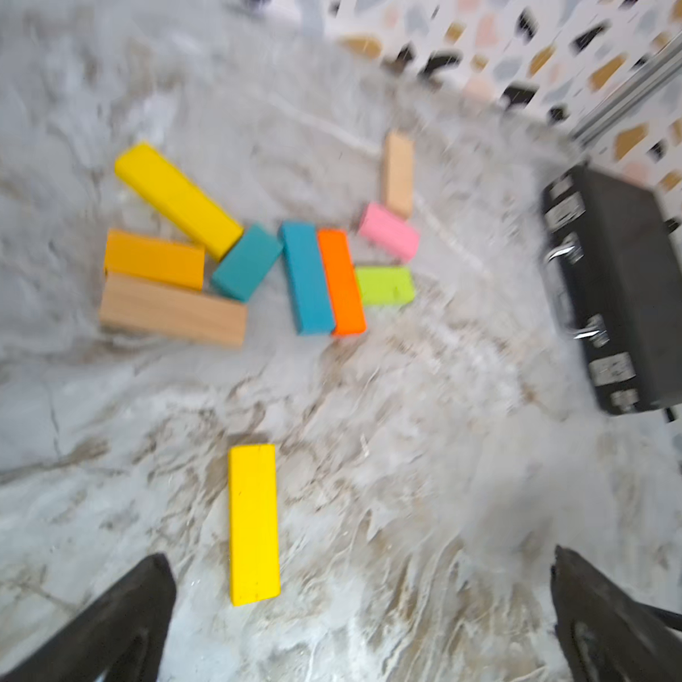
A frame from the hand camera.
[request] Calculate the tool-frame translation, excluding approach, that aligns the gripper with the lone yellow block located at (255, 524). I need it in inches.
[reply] left by 2.8 in, then down by 4.8 in
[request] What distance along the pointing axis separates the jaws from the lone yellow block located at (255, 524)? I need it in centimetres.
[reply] 11.9 cm
